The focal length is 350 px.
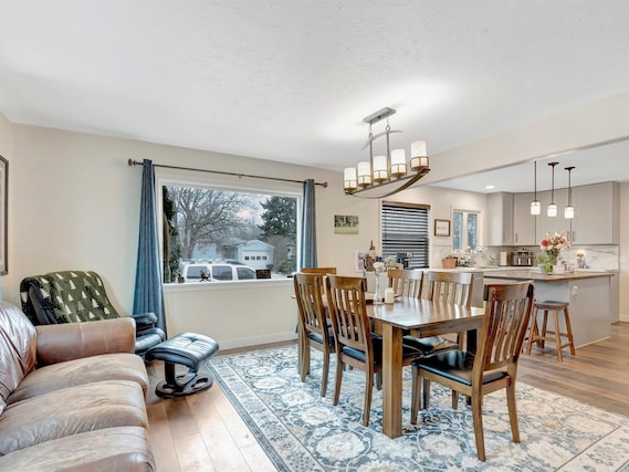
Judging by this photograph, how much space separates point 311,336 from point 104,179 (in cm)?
274

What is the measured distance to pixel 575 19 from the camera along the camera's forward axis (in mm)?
1762

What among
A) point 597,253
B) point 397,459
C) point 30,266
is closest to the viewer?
point 397,459

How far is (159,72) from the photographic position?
2.40 meters

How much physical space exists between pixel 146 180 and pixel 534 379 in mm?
4452

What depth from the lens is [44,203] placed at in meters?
3.49

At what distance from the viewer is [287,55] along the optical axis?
2.16 metres

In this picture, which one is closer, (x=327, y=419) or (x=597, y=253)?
(x=327, y=419)

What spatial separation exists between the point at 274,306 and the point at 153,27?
3.53 meters

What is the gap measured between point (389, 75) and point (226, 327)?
11.2ft

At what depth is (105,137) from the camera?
3.78 meters

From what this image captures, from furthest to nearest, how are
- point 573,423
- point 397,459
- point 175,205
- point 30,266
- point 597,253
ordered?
point 597,253, point 175,205, point 30,266, point 573,423, point 397,459

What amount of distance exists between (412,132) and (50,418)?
3462 mm

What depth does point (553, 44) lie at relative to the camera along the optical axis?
1.98m

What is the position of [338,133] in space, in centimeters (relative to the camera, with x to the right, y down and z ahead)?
(26, -107, 359)

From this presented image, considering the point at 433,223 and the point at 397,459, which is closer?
the point at 397,459

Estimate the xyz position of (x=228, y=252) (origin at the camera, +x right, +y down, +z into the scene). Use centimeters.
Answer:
(-112, 21, 456)

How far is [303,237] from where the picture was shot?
4.85 metres

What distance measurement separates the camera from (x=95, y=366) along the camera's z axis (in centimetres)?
221

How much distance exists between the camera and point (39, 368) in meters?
2.39

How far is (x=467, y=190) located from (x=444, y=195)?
0.61 meters

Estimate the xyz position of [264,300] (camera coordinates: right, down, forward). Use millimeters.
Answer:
(-660, 856, 4664)

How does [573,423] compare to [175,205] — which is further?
[175,205]
